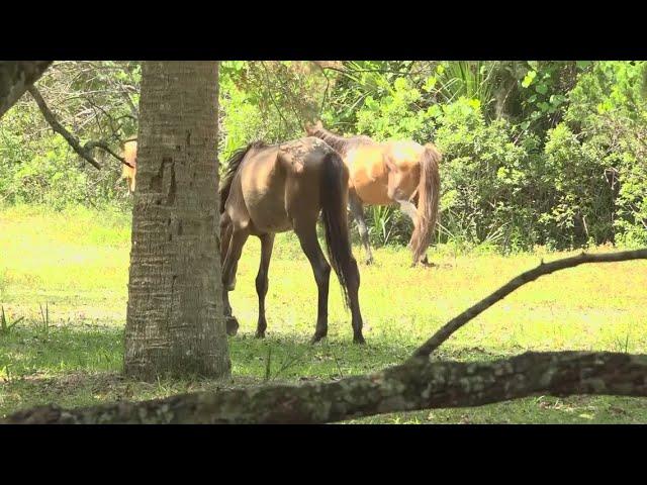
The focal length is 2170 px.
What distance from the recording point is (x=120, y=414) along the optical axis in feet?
15.1

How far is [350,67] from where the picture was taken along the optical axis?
3312 cm

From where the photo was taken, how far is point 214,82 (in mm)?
14695

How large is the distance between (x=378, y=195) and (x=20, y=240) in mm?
6322

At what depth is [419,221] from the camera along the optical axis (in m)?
32.7

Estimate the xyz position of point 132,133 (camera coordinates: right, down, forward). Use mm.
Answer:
(-3969, -2264, 45250)

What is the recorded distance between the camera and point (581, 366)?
5.08m

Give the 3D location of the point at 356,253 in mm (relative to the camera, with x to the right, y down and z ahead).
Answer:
(556, 180, 36781)

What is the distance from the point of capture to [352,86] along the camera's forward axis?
1714 inches

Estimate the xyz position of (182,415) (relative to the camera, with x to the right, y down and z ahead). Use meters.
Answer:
(-0.30, 0.37, 4.63)

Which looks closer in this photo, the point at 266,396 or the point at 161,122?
the point at 266,396

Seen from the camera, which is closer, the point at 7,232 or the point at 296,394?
the point at 296,394

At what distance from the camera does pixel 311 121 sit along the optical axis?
58.5ft

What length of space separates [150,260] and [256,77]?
12.2ft

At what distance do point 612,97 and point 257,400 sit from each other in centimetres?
2968

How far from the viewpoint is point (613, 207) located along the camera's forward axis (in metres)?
39.7

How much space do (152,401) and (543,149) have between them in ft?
120

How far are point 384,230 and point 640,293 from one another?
13.7 meters

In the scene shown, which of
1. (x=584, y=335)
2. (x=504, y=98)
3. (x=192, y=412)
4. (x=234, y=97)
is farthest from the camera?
(x=504, y=98)

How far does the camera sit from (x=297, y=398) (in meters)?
4.80

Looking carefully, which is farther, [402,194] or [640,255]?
[402,194]

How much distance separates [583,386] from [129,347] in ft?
31.7

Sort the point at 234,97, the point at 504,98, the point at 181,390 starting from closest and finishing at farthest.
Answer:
the point at 181,390 → the point at 234,97 → the point at 504,98
